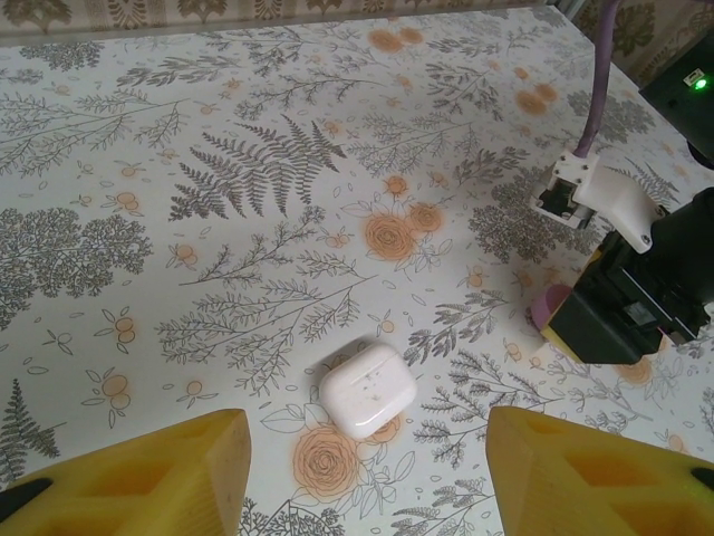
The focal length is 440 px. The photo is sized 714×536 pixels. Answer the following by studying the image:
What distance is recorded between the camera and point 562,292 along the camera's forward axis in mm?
337

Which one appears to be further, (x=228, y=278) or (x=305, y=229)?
(x=305, y=229)

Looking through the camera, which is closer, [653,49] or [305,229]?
[305,229]

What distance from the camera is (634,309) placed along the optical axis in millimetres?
253

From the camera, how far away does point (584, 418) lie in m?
0.314

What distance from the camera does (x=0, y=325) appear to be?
245mm

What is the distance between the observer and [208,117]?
36.2 cm

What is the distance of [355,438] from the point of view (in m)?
0.256

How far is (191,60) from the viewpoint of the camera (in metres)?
0.390

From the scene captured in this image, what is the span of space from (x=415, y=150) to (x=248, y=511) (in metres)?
0.321

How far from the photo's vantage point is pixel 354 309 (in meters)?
0.309

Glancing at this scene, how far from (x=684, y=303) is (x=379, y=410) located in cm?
18.9

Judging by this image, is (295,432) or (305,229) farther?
(305,229)

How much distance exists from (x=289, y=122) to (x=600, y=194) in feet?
0.842

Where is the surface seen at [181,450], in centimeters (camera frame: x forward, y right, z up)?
(7.2, -3.0, -3.0)

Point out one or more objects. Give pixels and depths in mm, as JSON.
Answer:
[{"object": "table", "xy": [223, 292], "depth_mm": 290}, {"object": "white rounded box", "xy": [368, 390], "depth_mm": 261}]

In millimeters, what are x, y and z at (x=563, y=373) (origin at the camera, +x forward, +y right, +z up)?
(329, 155, -80)

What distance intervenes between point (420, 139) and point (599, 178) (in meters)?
0.188
